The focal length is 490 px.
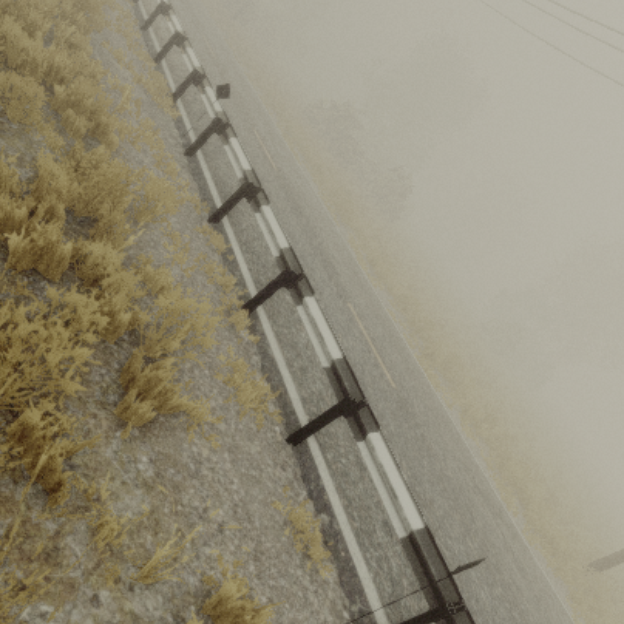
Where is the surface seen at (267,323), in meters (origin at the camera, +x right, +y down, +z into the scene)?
(-0.62, 0.17, 6.74)

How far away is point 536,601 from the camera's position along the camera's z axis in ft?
26.4

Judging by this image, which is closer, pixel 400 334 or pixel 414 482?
pixel 414 482

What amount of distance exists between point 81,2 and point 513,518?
14.0 meters

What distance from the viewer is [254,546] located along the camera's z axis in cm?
393

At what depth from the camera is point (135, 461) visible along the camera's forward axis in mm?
3491

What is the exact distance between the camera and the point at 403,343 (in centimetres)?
1323

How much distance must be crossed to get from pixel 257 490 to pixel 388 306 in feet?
39.8

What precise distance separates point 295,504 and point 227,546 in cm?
119

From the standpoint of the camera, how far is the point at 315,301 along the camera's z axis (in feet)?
20.7

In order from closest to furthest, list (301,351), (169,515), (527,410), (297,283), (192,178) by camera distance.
(169,515) < (297,283) < (301,351) < (192,178) < (527,410)

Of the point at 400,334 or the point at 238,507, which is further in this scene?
the point at 400,334

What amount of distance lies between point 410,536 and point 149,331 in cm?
313

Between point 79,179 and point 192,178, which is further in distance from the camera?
point 192,178

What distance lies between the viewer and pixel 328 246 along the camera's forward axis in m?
12.9

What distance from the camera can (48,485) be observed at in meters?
2.78

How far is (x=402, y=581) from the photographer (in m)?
5.10

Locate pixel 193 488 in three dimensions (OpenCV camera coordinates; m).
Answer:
(-0.95, 1.41, 3.79)

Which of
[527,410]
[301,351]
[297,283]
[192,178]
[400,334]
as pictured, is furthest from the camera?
[527,410]

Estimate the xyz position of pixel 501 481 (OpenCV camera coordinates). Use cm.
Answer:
(483, 440, 1293)

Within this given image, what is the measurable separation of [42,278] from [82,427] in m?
1.41
